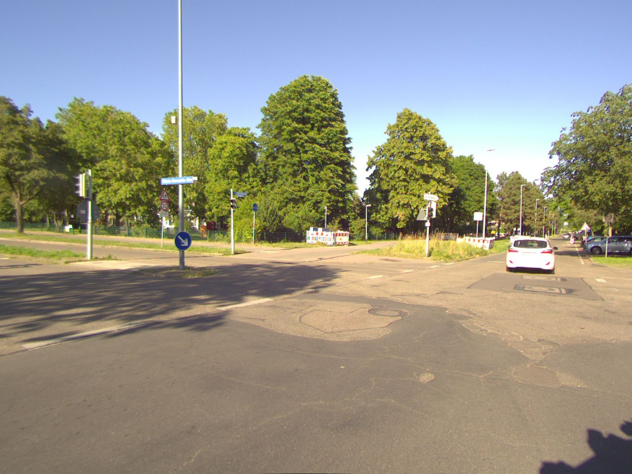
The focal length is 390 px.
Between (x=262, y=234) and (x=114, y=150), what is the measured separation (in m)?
16.9

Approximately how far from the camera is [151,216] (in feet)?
123

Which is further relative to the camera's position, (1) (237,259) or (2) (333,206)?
(2) (333,206)

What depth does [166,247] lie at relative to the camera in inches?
888

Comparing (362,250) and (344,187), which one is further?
(344,187)

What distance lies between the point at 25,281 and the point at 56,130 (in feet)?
102

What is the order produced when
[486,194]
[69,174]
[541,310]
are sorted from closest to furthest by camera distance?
[541,310] → [69,174] → [486,194]

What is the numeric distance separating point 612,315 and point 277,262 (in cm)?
1020

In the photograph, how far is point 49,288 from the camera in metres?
8.01

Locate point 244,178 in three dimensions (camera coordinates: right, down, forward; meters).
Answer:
(-7.86, -6.17, 42.61)

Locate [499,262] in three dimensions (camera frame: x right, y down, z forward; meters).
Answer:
(8.80, 1.20, 18.84)

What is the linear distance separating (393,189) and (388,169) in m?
3.37

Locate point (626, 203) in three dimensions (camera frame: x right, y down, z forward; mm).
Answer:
(17863, -1844, 22678)

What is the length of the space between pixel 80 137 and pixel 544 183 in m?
38.7

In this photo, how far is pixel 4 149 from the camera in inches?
1224

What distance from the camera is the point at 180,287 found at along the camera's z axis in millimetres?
8550

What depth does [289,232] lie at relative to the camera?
110 ft

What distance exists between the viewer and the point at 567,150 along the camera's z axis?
25.5 m

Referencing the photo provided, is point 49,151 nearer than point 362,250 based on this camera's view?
No

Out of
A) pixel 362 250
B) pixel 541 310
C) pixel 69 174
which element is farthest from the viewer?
pixel 69 174

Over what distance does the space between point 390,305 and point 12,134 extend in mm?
36319

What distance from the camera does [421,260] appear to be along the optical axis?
18685 millimetres

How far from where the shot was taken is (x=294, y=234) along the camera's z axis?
35.2 m
